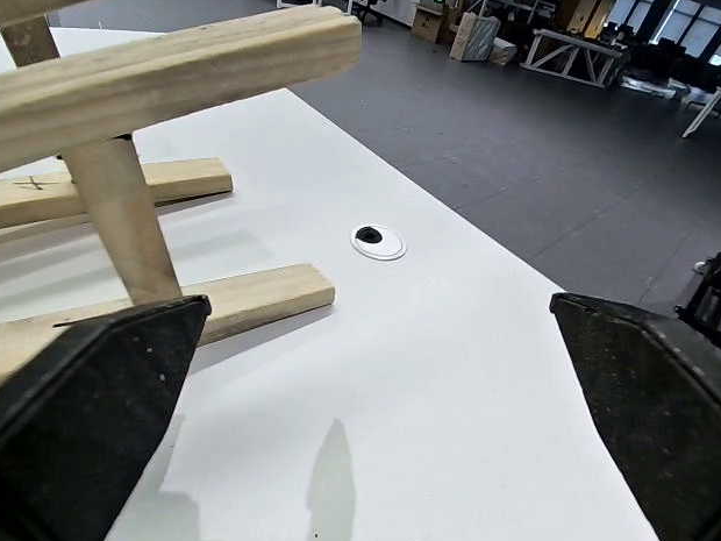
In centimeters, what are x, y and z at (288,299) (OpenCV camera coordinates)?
(-5.1, 2.1, 25.5)

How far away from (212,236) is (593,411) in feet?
1.027

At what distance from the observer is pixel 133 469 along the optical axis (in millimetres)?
67

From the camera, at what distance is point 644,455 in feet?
0.207

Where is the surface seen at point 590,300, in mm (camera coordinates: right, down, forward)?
(55, 7, 84)

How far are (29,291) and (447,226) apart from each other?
372 mm

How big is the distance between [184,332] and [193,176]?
0.310 m

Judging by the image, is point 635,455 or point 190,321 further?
point 190,321

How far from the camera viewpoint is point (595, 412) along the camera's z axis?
77mm

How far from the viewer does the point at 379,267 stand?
334mm

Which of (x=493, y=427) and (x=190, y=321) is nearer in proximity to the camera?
(x=190, y=321)

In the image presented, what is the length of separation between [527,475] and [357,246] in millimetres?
231

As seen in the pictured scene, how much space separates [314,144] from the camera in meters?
0.502

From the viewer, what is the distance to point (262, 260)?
31.2 centimetres

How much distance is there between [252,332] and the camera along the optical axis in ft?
0.826

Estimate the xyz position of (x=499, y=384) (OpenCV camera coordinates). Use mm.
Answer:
(104, 85, 258)

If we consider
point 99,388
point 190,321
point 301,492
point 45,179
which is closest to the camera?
point 99,388

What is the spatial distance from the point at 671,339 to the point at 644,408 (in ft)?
0.046

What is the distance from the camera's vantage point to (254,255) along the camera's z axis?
0.314m

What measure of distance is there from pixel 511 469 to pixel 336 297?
17.2 centimetres

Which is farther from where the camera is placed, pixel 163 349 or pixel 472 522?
pixel 472 522

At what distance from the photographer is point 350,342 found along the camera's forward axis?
10.28 inches

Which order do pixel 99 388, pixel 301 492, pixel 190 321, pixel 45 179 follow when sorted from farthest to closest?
pixel 45 179 > pixel 301 492 > pixel 190 321 > pixel 99 388
